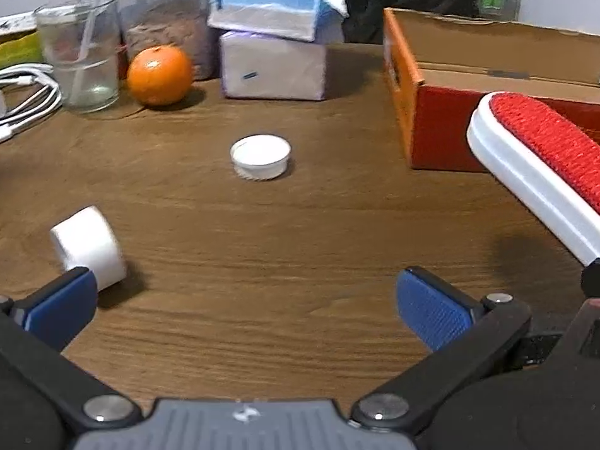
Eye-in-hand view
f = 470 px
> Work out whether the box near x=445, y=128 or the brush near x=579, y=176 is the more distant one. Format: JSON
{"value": "box"}
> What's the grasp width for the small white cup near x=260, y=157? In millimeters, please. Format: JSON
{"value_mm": 44}
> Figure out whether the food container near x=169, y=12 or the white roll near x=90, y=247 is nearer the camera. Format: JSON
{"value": "white roll"}
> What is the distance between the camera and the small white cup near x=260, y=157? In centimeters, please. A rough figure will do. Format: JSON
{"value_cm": 34}
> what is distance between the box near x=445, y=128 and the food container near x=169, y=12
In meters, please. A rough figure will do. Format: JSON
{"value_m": 0.30}
